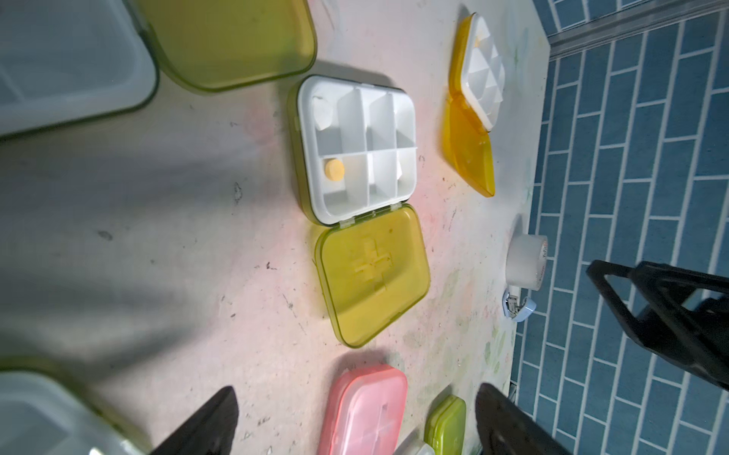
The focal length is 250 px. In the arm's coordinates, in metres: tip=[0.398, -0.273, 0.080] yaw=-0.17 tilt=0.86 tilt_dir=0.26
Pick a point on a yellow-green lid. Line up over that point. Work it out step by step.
Yellow-green lid: at (224, 44)
Where the gripper would land: (272, 332)
Offset right in the picture ~ -0.017 m
Offset up in the picture ~ 0.123 m
Picture right, in the arm's axes = (cos(yaw), sin(yaw)) = (cos(-0.17), sin(-0.17)) = (0.986, -0.169)
Picture up, in the arm's axes = (-sin(yaw), cos(yaw)) = (0.169, 0.986)
Move = offset right * picture right + offset up * picture up = -0.017 * (0.986, -0.169) + 0.123 * (0.169, 0.986) = (0.004, 0.124) m
Goal = tip + move = (0.398, -0.273) + (0.004, 0.124) = (0.402, -0.149) m
Distance to move = sqrt(0.004**2 + 0.124**2) = 0.124 m
Lined up to begin with (within 0.02 m)? 0.124 >= 0.02, so no
